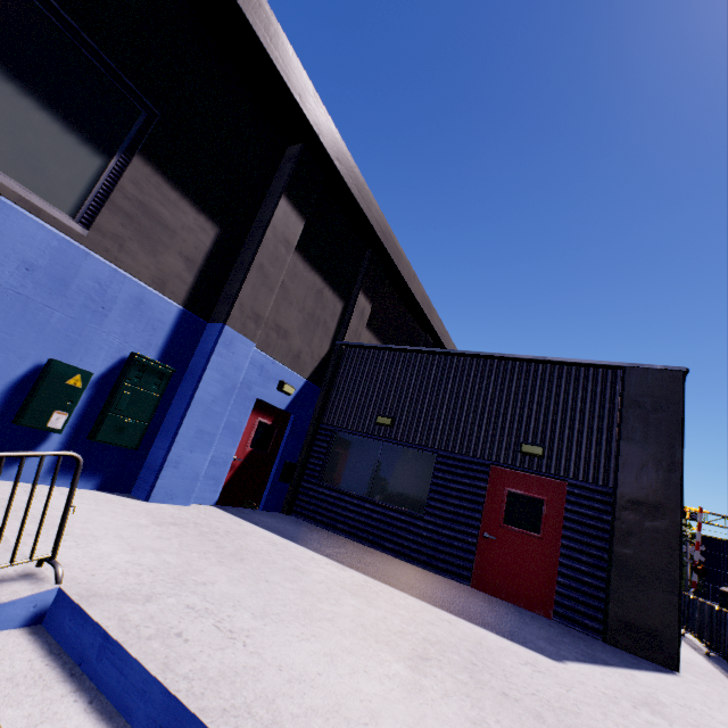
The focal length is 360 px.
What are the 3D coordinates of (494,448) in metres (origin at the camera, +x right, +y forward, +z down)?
(2.92, 8.16, 1.90)

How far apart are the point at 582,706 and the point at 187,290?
817cm

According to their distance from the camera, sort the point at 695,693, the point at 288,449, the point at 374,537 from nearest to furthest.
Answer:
the point at 695,693, the point at 374,537, the point at 288,449

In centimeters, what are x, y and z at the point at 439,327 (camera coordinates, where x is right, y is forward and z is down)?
(350, 1686, -171)

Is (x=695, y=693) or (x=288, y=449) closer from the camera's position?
(x=695, y=693)

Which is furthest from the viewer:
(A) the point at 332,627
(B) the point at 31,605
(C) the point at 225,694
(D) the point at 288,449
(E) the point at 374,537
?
(D) the point at 288,449

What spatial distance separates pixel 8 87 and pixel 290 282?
548 centimetres

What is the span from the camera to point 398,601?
5.03 metres

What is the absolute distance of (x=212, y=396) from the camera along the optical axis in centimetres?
731

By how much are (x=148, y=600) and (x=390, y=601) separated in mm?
3136

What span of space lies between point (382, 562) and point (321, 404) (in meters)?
4.57

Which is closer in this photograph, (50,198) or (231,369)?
(50,198)

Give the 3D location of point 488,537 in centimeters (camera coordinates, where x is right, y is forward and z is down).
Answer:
(261, 761, 363)

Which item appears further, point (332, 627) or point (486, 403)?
point (486, 403)

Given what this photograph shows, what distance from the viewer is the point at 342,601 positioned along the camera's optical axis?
4359 millimetres

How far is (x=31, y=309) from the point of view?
5.19 m

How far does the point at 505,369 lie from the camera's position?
28.7 ft

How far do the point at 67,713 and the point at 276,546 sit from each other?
4123 mm

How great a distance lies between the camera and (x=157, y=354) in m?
6.79

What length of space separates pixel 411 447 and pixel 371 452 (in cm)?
113

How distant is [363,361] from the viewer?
10.7m

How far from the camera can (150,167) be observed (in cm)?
638

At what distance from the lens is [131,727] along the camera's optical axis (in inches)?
81.6
